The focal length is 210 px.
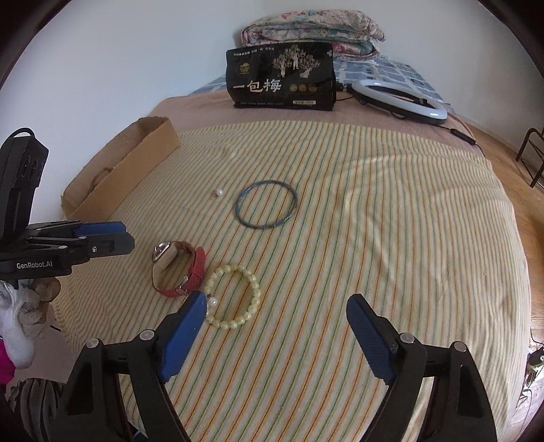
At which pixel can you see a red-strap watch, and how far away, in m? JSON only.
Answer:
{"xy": [179, 269], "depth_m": 0.205}

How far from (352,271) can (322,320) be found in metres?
0.052

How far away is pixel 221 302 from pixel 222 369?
61 mm

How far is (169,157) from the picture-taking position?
1.101 feet

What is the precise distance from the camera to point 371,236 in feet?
0.625

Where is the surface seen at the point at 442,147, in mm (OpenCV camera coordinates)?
(296, -158, 254)

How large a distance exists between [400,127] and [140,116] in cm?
76.1

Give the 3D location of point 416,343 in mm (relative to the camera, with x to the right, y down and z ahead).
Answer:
(57, 42, 61)

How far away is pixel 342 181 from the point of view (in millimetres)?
234

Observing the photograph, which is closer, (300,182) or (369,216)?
(369,216)

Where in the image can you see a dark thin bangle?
(266, 205)

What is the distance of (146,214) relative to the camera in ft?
0.856

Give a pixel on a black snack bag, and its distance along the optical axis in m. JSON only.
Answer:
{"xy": [282, 78], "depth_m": 0.334}

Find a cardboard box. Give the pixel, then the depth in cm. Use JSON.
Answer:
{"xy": [119, 170], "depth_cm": 25.7}

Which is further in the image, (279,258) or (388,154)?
(388,154)

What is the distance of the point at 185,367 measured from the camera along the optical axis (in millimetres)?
148

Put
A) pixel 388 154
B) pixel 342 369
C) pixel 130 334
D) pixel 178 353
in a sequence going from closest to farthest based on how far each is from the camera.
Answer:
pixel 178 353
pixel 342 369
pixel 130 334
pixel 388 154

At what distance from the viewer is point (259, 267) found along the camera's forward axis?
0.193m

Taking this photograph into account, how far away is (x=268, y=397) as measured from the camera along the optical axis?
129 millimetres

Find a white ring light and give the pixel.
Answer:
(401, 97)

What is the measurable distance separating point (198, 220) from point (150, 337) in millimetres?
183

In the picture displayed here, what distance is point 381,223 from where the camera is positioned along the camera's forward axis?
0.198m

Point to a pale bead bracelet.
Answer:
(235,298)
